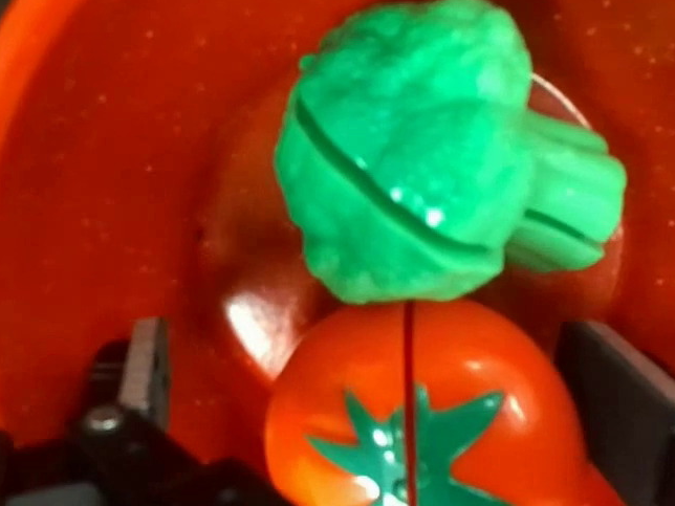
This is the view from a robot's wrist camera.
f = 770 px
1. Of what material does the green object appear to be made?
It appears to be made of glossy plastic.
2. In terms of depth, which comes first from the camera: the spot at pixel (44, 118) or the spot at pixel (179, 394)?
The spot at pixel (44, 118).
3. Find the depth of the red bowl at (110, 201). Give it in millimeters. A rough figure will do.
~163 millimetres.
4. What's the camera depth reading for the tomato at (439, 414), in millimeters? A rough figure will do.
~138 millimetres.
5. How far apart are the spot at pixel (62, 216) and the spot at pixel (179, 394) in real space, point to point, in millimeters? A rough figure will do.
~51 millimetres.
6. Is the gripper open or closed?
The gripper is open.
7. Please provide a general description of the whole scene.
The photo looks down into a red, bowl-like container holding a green toy broccoli and a red toy tomato with a green leafy top. Each toy has a groove running across it. Dark gripper parts are visible at the lower left and lower right.
